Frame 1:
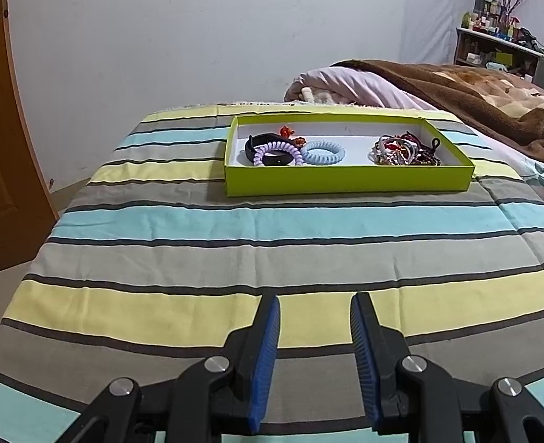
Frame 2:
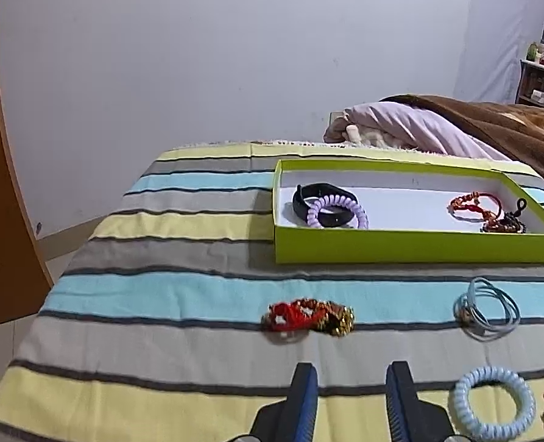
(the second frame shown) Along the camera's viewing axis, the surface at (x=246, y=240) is 33 cm out.
